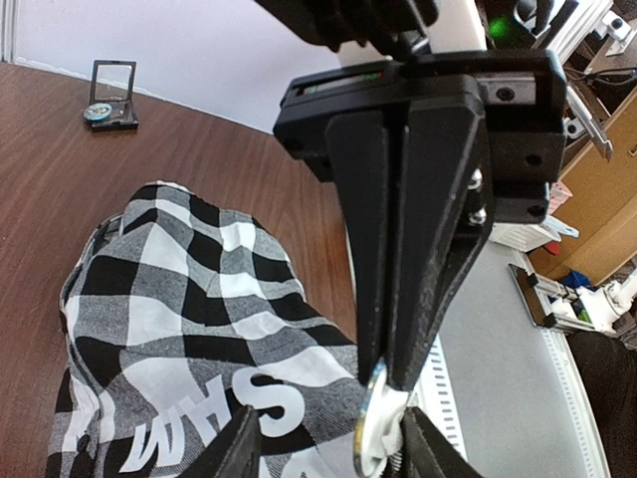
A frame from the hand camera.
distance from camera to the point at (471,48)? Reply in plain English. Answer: Relative to the camera, the point at (471,48) sits at a depth of 8.9cm.
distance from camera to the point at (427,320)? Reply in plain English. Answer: Relative to the camera, the point at (427,320) sits at a depth of 8.8cm.
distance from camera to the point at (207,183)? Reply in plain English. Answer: Relative to the camera, the point at (207,183) sits at a depth of 41.6cm.
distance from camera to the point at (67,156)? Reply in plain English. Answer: Relative to the camera, the point at (67,156) sits at a depth of 32.5cm.
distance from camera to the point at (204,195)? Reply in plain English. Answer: Relative to the camera, the point at (204,195) sits at a depth of 40.0cm.
